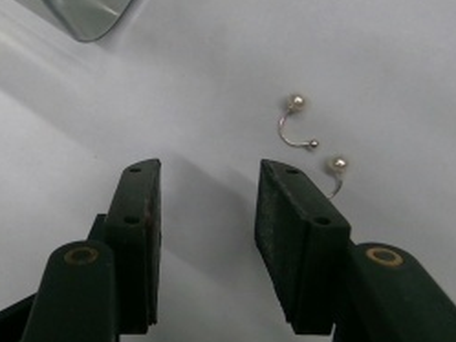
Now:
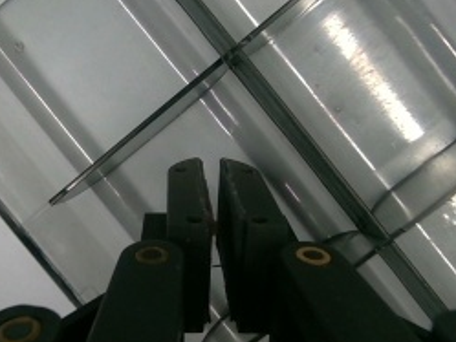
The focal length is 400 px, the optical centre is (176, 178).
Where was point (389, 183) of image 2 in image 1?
out of view
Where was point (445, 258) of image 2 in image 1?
out of view
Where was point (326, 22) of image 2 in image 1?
out of view
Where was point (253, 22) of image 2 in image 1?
out of view
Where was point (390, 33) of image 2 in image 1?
out of view
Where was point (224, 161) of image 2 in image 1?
on the gripper
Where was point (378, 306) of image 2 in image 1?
on the gripper
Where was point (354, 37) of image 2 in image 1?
out of view
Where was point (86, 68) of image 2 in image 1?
out of view
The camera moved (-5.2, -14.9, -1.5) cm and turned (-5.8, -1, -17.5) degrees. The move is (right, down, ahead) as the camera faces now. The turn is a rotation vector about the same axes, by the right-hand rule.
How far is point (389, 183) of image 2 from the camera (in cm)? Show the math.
Same point in image 1: out of view, so can't triangulate
Depth ~ 11.9 cm
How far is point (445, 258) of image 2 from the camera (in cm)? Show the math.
Same point in image 1: out of view, so can't triangulate
Depth ~ 12.0 cm
